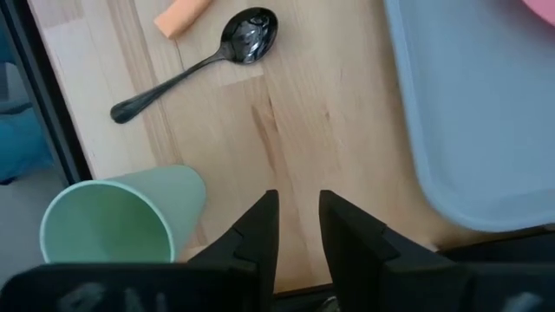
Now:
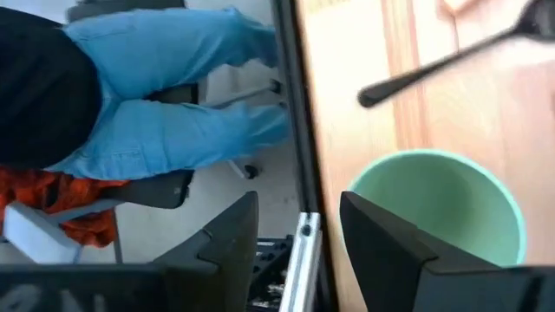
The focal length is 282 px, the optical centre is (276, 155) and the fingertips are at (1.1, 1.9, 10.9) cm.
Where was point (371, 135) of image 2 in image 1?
[129, 148]
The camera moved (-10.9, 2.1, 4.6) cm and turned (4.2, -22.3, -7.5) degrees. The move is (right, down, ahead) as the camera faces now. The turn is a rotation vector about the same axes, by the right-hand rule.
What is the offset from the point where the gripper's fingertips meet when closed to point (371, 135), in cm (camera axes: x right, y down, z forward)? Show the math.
Match in image 1: (129, 148)
Lens distortion: small
Corrected for the turn = (129, 148) rotated by (-4.2, 22.3, 7.5) degrees = (251, 158)
Disparity in x = 251 − 371 = -120 px
Pixels from centre = 251 − 276 = -25 px
Depth = (focal length × move right − pixels from centre × move ahead) ÷ disparity = (282 × (-10.9) − (-25) × 4.6) ÷ (-120) = (-3073.8 − (-115)) ÷ (-120) = -2958.8 ÷ (-120) = 24.7 cm
Right of the camera = (x − centre x) × depth ÷ focal length = (371 − 276) × 24.7 ÷ 282 = 8.3 cm
Down from the camera = (y − centre y) × depth ÷ focal length = (135 − 155) × 24.7 ÷ 282 = -1.8 cm
From the fingertips = (right, down, depth) − fingertips = (8.3, -1.8, 24.7) − (1.1, 1.9, 10.9) = (7.2, -3.7, 13.8) cm
Between the fingers? no
